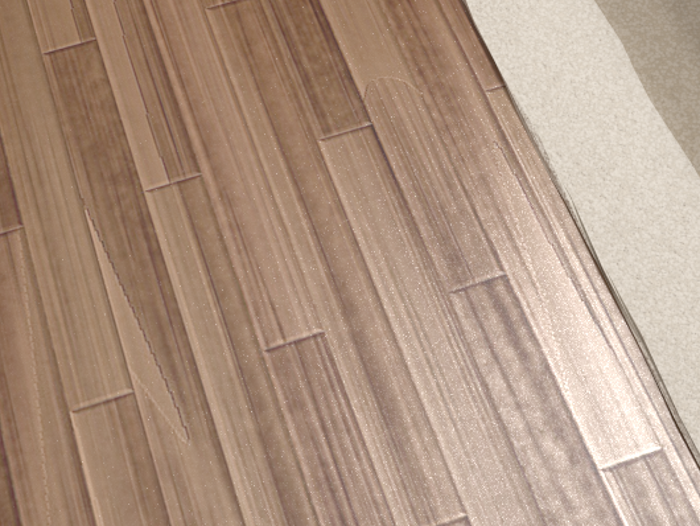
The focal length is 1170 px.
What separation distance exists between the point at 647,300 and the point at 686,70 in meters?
0.39

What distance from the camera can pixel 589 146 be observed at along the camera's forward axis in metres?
1.66

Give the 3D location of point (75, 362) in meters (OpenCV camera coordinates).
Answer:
(-0.36, 0.13, 1.52)

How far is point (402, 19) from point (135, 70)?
41 cm

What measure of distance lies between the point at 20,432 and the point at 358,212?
54 cm

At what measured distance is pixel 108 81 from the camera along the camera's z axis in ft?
5.65

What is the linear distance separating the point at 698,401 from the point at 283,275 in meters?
0.55

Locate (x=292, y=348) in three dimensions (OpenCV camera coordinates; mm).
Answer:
(-75, 111, 1526)

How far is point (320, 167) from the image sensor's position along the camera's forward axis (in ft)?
5.43

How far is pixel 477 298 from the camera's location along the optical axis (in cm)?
156

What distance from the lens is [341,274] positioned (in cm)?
158

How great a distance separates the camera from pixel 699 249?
1584mm

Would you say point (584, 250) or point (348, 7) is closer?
point (584, 250)

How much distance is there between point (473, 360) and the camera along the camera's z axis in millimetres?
1520

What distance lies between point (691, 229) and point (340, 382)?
521 millimetres

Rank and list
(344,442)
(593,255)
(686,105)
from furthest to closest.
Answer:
(686,105) → (593,255) → (344,442)

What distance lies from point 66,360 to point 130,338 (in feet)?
0.28

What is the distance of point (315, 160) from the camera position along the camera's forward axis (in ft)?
5.44

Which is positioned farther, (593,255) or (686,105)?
(686,105)

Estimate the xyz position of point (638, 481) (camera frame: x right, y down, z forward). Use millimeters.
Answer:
(350, 265, 1448)

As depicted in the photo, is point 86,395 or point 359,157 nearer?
point 86,395

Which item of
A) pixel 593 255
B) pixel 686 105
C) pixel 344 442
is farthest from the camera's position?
pixel 686 105

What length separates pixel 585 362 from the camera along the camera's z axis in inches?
59.8
